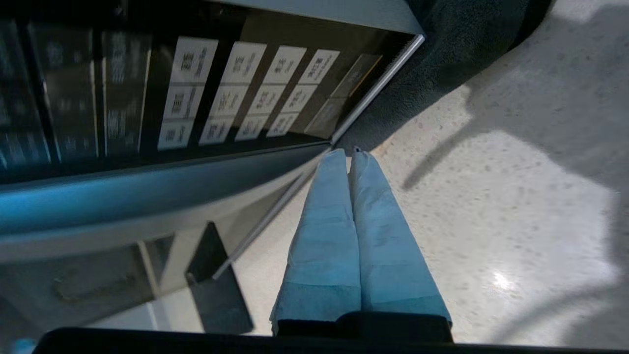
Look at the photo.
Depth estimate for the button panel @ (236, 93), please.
13.9 centimetres
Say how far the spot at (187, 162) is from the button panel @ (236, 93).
4.7 centimetres
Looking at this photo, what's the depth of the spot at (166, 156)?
15.0 centimetres
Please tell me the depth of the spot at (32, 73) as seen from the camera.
9.0 centimetres
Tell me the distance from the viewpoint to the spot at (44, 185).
12.1 centimetres
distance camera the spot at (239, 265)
47.8 centimetres
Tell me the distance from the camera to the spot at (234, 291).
50.4 centimetres
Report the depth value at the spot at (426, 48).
17.8 centimetres
